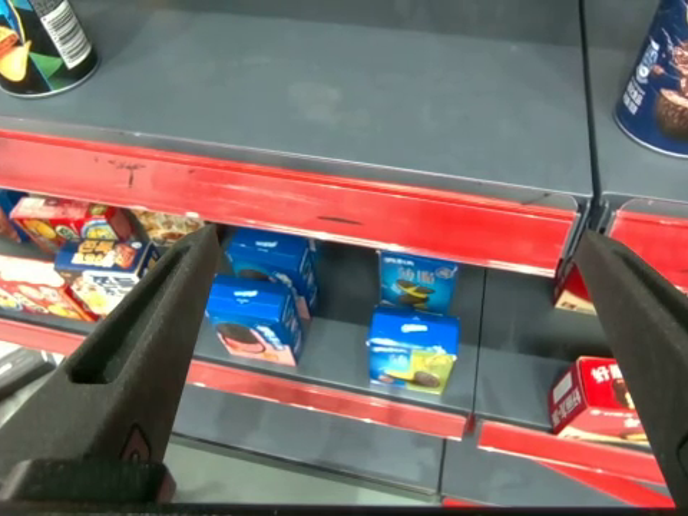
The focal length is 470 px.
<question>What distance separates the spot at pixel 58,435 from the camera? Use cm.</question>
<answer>6.9 cm</answer>
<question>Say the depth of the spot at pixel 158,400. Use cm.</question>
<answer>9.0 cm</answer>
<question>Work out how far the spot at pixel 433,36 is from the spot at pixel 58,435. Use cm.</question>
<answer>34.9 cm</answer>
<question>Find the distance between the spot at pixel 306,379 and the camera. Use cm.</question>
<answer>65.4 cm</answer>
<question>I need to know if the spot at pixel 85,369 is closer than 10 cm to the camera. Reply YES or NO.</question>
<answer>YES</answer>
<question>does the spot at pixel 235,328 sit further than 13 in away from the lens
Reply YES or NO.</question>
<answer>YES</answer>
